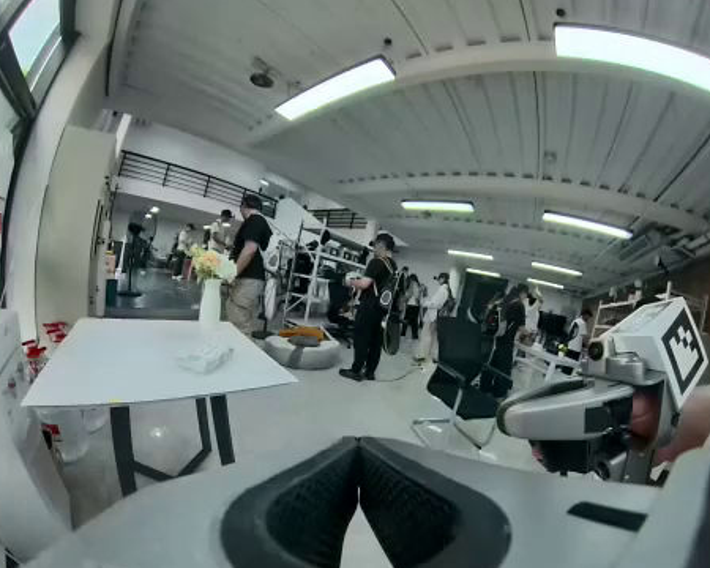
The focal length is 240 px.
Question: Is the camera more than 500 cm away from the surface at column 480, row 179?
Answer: No.

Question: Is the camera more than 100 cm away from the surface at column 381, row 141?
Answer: Yes.

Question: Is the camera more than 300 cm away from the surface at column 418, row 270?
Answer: Yes.

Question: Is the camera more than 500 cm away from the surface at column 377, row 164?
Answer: No.

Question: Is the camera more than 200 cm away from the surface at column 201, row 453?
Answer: No.

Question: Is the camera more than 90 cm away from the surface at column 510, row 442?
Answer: Yes.

